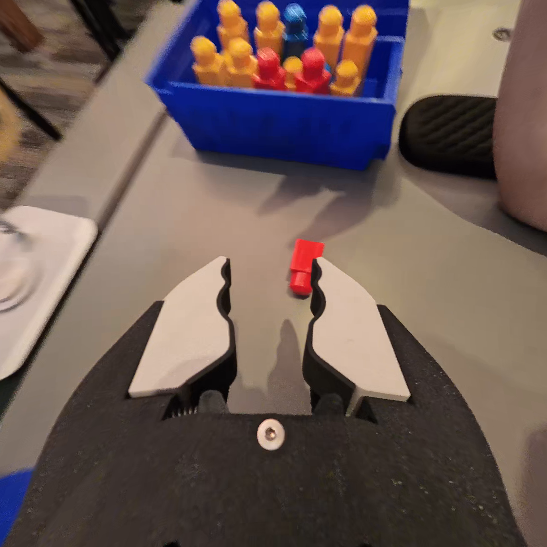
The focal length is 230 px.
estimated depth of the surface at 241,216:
32 centimeters
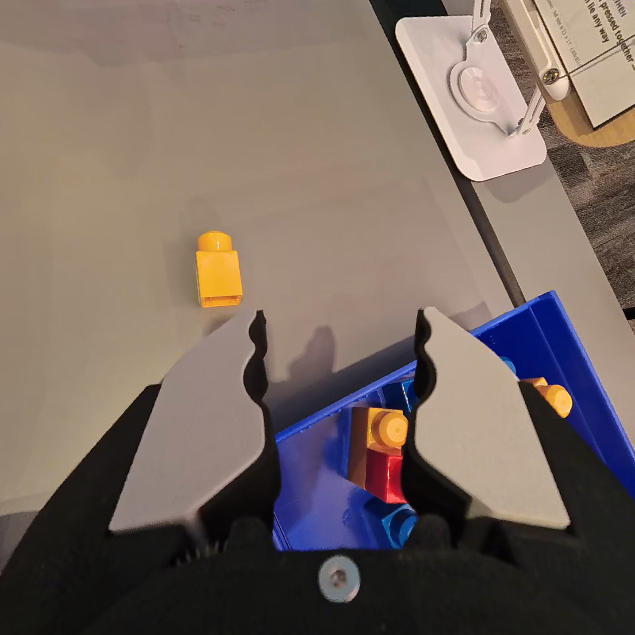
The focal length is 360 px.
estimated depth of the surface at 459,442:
7 centimeters
